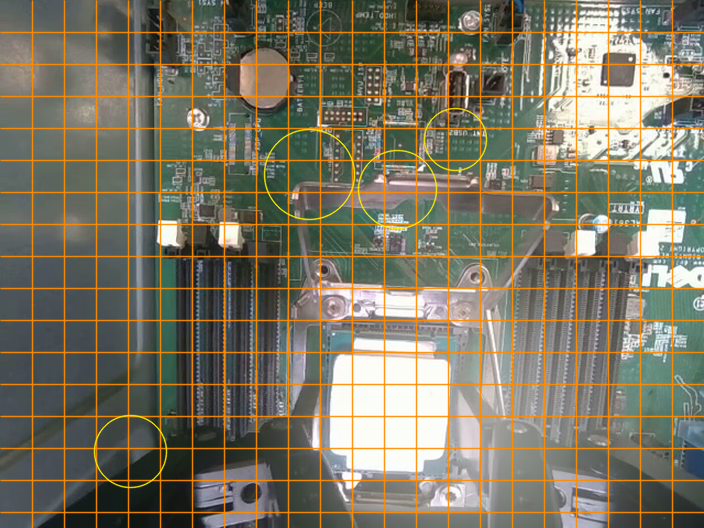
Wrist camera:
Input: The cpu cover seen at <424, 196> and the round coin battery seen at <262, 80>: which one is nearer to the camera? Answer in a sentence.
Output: Between the cpu cover seen at <424, 196> and the round coin battery seen at <262, 80>, the one that comes first in depth is the cpu cover.
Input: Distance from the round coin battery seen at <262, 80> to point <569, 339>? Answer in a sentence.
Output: The 3D distance between point <569, 339> and the round coin battery seen at <262, 80> comes to 5.6 in.
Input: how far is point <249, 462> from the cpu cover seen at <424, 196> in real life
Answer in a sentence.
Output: The direct distance between the cpu cover seen at <424, 196> and point <249, 462> works out to 2.8 in.
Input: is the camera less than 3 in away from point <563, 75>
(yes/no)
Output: no
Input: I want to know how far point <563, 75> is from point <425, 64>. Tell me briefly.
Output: From point <563, 75> to point <425, 64> it is 1.9 in.
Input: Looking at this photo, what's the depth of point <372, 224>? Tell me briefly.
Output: The range from the camera to point <372, 224> is 6.1 in.
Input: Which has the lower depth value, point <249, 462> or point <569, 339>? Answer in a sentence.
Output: Comparing point <249, 462> with point <569, 339>, the nearer to the camera is point <249, 462>.
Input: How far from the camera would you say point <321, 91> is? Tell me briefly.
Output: Point <321, 91> has a depth from the camera of 6.0 in.
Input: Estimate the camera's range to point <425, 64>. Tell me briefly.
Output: The camera's distance to point <425, 64> comes out to 5.9 in.
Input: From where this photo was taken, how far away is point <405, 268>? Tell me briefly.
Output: Point <405, 268> lies at roughly 6.2 in from the camera.
